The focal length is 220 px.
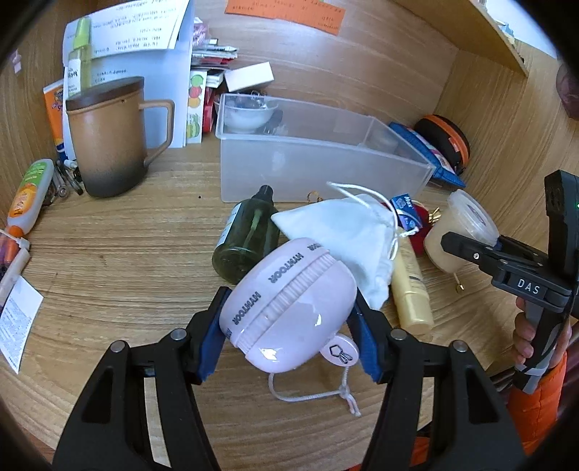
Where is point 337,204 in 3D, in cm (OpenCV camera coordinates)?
(3.7, -2.3, 16.5)

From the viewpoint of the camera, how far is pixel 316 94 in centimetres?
37.6

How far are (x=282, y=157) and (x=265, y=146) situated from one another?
2.0 centimetres

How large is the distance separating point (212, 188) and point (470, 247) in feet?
0.839

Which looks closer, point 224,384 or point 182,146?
point 224,384

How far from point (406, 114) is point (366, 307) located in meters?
0.535

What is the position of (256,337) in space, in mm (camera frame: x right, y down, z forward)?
(-11, 35, 71)

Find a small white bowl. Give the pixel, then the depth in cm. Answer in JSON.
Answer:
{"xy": [245, 116], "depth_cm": 29.1}

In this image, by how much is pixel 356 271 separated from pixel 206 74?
0.956 feet

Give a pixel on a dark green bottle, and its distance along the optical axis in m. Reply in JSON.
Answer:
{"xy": [245, 236], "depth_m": 0.138}

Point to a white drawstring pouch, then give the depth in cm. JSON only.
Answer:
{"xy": [347, 236], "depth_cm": 14.1}

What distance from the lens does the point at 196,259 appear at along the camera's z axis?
0.163 metres

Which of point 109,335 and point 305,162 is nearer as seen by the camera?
point 109,335

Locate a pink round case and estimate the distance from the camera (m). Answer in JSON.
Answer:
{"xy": [289, 304], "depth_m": 0.073}

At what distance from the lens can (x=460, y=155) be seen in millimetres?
339

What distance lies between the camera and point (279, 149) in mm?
180

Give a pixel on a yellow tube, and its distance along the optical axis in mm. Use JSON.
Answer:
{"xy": [409, 290], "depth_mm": 150}

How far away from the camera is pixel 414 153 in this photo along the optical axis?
259 millimetres

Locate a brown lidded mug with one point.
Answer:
(108, 138)

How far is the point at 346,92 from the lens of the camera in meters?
0.383

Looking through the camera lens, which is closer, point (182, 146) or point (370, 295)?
point (370, 295)

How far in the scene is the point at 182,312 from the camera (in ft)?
0.431

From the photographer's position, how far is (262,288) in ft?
0.246
